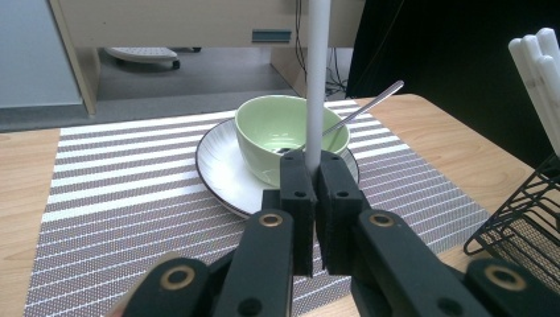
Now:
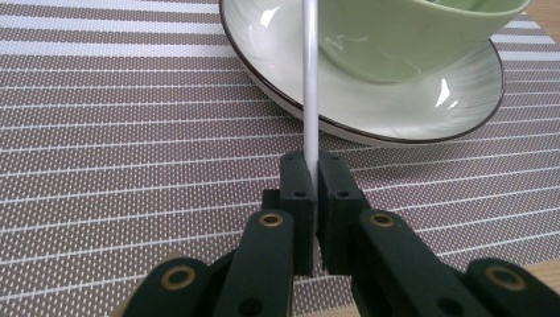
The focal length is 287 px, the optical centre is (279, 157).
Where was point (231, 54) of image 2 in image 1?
[203, 189]
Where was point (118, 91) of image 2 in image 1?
[141, 225]
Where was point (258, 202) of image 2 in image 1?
hidden
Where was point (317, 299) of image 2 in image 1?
out of view
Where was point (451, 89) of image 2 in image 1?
hidden
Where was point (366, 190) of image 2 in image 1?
hidden
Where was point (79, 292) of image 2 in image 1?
out of view
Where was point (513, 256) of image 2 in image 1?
hidden
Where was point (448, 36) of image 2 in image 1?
hidden
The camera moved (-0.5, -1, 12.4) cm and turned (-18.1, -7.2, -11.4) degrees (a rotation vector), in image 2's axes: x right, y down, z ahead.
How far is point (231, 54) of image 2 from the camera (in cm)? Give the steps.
Match in image 1: (203, 189)
Lens distortion: small
Corrected for the turn = (203, 189) rotated by (18.1, 7.2, 11.4) degrees = (244, 86)
Parallax in y = 86 - 54 = 32 px
Pixels from centre = 86 - 157 = -71 px
Depth = (focal length × move down - pixels from centre × move ahead) / parallax = (287 × (-1) - (-71) × 12.4) / 32 = (-287 - (-880.4)) / 32 = 593.4 / 32 = 18.5 cm
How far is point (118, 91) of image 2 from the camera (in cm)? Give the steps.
Match in image 1: (141, 225)
Lens distortion: small
Corrected for the turn = (141, 225) rotated by (18.1, 7.2, 11.4) degrees = (183, 109)
Parallax in x = 183 - 118 = 65 px
Pixels from centre = 183 - 279 = -96 px
Depth = (focal length × move right - pixels from centre × move ahead) / parallax = (287 × (-0.5) - (-96) × 12.4) / 65 = (-143.5 - (-1190.4)) / 65 = 1046.9 / 65 = 16.1 cm
